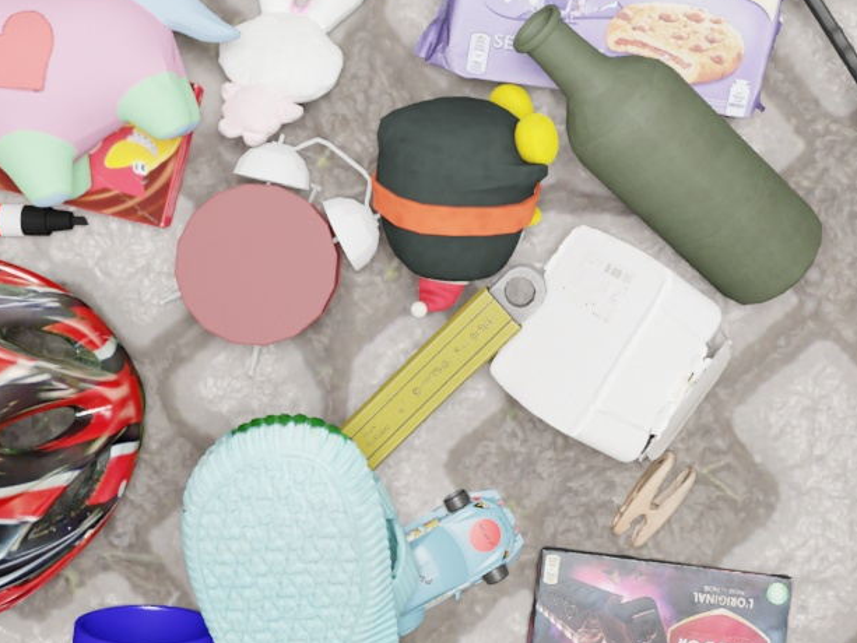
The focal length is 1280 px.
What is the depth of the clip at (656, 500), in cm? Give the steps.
Endpoints: (692, 465), (632, 547)
Real size ≈ 6.0 cm
Apparent size = √((692 - 632)² + (547 - 465)²) = 102 px
Depth = focal length · real size / apparent size = 1280 · 6.0 / 102 = 75.3 cm
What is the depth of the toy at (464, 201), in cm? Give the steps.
Endpoints: (446, 96), (446, 309)
Real size ≈ 12.1 cm
Apparent size = 309 - 96 = 213 px
Depth = focal length · real size / apparent size = 1280 · 12.1 / 213 = 72.7 cm
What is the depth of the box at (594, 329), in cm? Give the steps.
Endpoints: (543, 267), (720, 375)
Real size ≈ 11.9 cm
Apparent size = √((720 - 543)² + (375 - 267)²) = 207 px
Depth = focal length · real size / apparent size = 1280 · 11.9 / 207 = 73.6 cm
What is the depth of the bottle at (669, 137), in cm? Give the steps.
Endpoints: (527, 20), (800, 281)
Real size ≈ 20.8 cm
Apparent size = √((800 - 527)² + (281 - 20)²) = 378 px
Depth = focal length · real size / apparent size = 1280 · 20.8 / 378 = 70.4 cm
